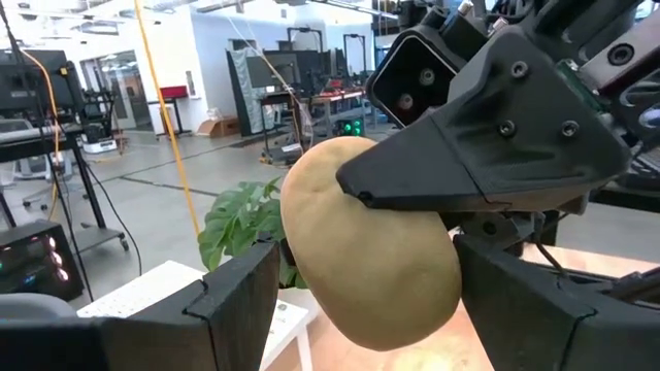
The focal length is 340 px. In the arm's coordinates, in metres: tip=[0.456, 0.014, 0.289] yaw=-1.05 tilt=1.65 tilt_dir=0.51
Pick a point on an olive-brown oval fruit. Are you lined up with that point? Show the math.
Olive-brown oval fruit: at (376, 259)
Going straight down, the gripper lands at: (363, 246)
Error right in the picture ≈ 0.002 m
Error up in the picture ≈ -0.021 m
Picture right, in the arm's axes = (cos(yaw), sin(yaw)) = (cos(-1.05), sin(-1.05)) = (0.498, -0.867)
Picture up, in the arm's axes = (-sin(yaw), cos(yaw)) = (0.867, 0.498)
Move = error right · picture right + error up · picture up = 0.002 · (0.498, -0.867) + (-0.021) · (0.867, 0.498) = (-0.017, -0.012) m
New position = tip + move = (0.456, 0.014) + (-0.017, -0.012) = (0.439, 0.002) m
Length of the move = √((-0.017)² + (-0.012)²) = 0.021 m
Lined up (within 0.02 m)? 0.021 ≥ 0.02, so no
